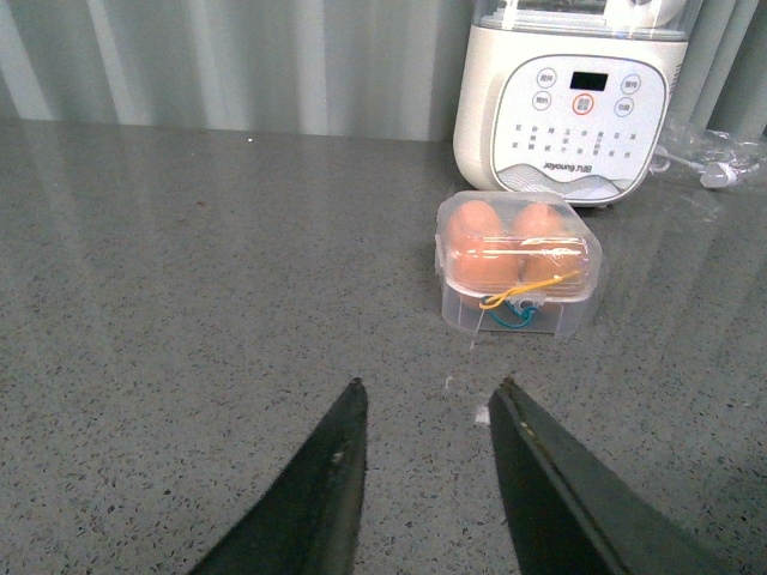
Estimate the distance between the fingertips and the box at pixel column 518, row 262. Answer in inches. ~8.5 inches
